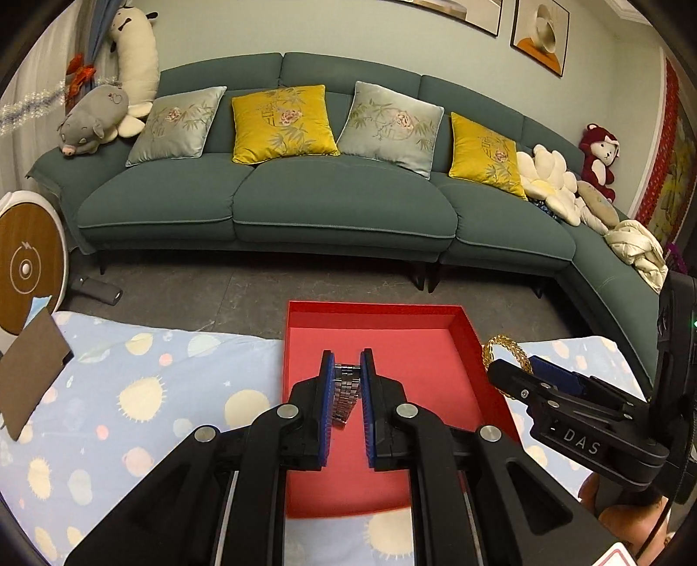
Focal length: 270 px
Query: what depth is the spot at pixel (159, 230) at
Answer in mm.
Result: 680mm.
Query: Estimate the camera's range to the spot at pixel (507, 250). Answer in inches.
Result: 34in.
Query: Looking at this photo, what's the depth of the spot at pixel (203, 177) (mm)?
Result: 739mm.
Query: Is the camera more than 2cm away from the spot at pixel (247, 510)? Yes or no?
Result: Yes.
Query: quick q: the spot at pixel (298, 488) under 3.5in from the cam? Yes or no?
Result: No.
